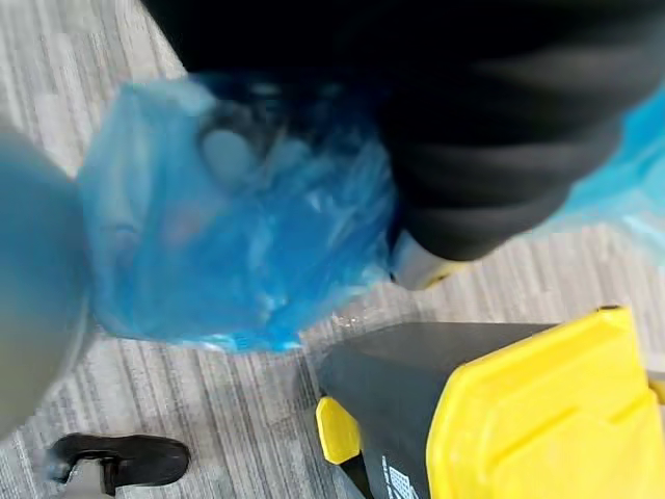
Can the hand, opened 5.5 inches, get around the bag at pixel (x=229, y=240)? yes
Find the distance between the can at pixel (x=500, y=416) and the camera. The camera is 11 inches from the can at pixel (x=500, y=416).
